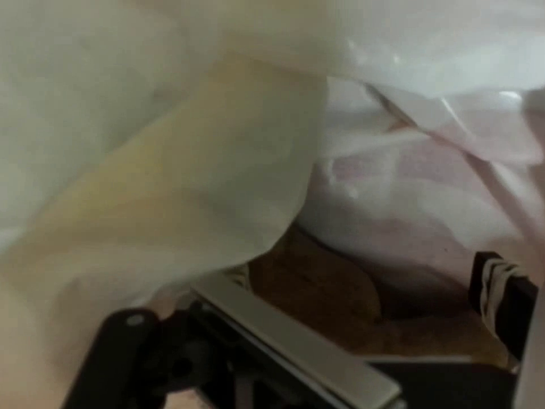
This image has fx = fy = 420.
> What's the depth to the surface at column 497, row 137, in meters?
0.158
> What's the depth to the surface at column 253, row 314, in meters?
0.100
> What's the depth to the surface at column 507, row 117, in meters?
0.157
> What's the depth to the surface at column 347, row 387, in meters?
0.075
